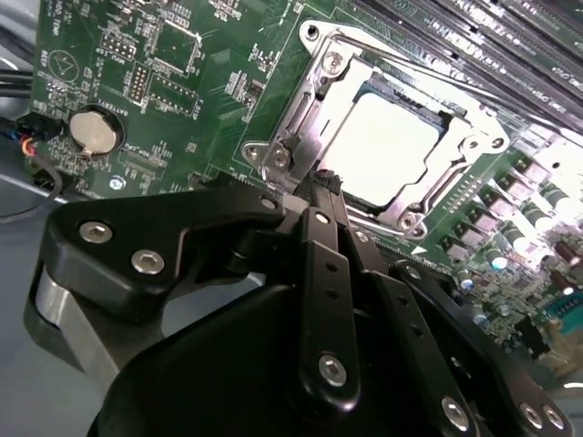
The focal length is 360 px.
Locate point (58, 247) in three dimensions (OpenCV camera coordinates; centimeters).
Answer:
(-4.3, 0.6, 6.7)

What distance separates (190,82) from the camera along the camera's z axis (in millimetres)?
150

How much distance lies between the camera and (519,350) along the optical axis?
22.7 centimetres

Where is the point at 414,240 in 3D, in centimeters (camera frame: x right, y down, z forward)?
(6.6, 1.3, 19.1)

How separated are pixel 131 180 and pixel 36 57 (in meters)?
0.06

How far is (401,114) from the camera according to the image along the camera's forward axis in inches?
5.70

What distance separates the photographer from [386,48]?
0.14m

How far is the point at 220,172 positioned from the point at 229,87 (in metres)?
0.04

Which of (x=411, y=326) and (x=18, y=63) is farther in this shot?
(x=18, y=63)

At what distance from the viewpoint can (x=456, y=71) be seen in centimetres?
14.1

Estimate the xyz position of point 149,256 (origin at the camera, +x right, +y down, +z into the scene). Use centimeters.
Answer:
(-2.9, 0.8, 7.3)

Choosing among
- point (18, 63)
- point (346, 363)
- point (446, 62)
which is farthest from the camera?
point (18, 63)

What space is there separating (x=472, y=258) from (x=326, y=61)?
132 millimetres

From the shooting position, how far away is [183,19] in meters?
0.14

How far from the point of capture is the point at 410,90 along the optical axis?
14.4 centimetres

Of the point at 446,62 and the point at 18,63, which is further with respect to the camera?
the point at 18,63

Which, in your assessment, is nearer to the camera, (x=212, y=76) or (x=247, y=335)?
(x=247, y=335)

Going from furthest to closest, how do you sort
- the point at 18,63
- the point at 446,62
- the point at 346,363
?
the point at 18,63 > the point at 446,62 > the point at 346,363

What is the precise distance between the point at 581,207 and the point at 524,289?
0.06 meters

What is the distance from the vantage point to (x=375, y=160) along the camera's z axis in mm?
157

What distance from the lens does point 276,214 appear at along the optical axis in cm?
11.0

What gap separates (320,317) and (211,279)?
44 mm

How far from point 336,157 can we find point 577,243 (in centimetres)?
13.9
